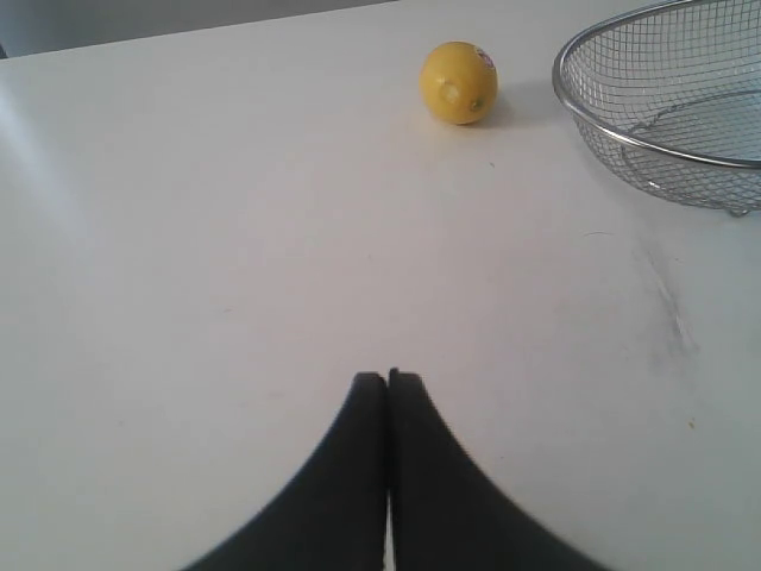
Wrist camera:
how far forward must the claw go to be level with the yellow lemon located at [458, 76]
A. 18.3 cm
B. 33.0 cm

B. 33.0 cm

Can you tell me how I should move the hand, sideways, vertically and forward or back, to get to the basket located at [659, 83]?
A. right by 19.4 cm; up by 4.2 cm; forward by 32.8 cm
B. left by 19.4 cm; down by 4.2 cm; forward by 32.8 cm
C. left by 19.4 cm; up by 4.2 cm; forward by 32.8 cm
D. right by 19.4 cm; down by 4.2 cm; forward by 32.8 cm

A. right by 19.4 cm; up by 4.2 cm; forward by 32.8 cm

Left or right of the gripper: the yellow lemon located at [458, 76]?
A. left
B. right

B. right

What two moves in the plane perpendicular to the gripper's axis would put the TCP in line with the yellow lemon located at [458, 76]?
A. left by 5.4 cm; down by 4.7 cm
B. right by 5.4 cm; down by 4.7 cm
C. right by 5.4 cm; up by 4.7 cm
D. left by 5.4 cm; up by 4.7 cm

C. right by 5.4 cm; up by 4.7 cm

